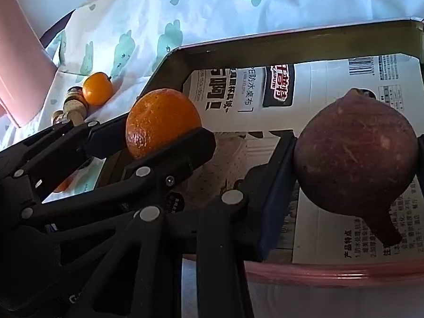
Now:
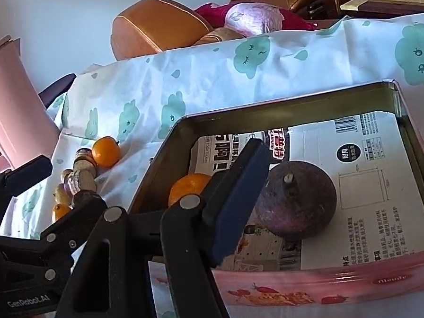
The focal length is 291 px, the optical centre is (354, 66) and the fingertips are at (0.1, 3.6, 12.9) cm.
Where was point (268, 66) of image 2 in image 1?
out of view
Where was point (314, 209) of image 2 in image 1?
[318, 173]
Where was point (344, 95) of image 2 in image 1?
[363, 31]
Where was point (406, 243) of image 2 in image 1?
[421, 222]
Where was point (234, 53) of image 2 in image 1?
out of view
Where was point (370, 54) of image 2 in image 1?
out of view
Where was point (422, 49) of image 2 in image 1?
out of view
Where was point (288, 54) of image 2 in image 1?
out of view
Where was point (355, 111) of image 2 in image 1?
[373, 51]
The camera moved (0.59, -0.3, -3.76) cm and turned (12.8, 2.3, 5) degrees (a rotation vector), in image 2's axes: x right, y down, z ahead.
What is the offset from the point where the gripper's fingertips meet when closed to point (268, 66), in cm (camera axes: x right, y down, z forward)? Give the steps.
In image 1: out of view, so can't triangulate
Estimated depth ≈ 28.9 cm
Right of the camera ≈ -8.9 cm
Down from the camera ≈ 0.0 cm
From the fingertips = (right, down, depth) - fingertips = (-8.9, 0.0, 28.9) - (0.1, 3.6, 12.9) = (-9.0, -3.6, 16.0) cm
Would the fingertips close on that exact spot? no
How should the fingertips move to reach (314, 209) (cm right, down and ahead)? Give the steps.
In image 1: (318, 173)
Lens distortion: too large to triangulate
Estimated depth ≈ 14.7 cm
Right of the camera ≈ -2.2 cm
Down from the camera ≈ 8.0 cm
From the fingertips = (right, down, depth) - fingertips = (-2.2, 8.0, 14.7) - (0.1, 3.6, 12.9) = (-2.3, 4.4, 1.8) cm
Would the fingertips close on that exact spot? no
